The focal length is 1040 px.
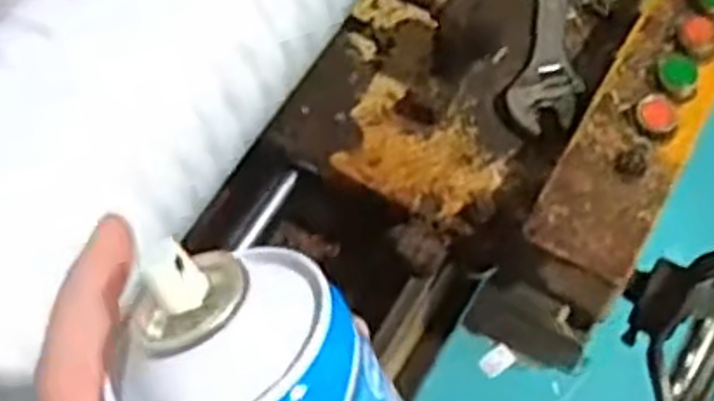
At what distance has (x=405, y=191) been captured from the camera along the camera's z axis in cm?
75.1

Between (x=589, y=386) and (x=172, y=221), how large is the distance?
1.103 meters

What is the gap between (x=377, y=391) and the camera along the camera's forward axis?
27.1cm

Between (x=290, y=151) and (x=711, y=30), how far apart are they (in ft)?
1.024

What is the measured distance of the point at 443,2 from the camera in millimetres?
733

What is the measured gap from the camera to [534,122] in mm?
757

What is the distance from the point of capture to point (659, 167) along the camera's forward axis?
685 millimetres

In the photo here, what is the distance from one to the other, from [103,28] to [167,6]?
1.54 inches

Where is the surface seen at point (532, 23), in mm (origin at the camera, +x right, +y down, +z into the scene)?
(139, -140, 822)

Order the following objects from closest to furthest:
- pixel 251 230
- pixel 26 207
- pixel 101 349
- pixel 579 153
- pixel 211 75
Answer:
pixel 101 349, pixel 26 207, pixel 211 75, pixel 579 153, pixel 251 230

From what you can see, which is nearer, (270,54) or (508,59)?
(270,54)

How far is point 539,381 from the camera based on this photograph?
5.051 ft

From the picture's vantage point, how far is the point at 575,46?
80.8 cm

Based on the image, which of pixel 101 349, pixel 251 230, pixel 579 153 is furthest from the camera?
pixel 251 230

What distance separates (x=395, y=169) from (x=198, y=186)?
0.762 feet

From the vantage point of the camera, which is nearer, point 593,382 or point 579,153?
point 579,153

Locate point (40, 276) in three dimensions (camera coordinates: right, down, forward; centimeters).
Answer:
(-14.8, 3.6, 49.0)

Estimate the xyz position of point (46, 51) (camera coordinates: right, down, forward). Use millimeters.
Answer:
(-151, -73, 503)

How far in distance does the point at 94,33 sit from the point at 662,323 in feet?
1.674

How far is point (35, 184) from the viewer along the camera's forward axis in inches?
19.31

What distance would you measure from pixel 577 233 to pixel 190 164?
0.832 feet

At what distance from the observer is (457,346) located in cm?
155.0

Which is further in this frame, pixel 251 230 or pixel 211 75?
pixel 251 230
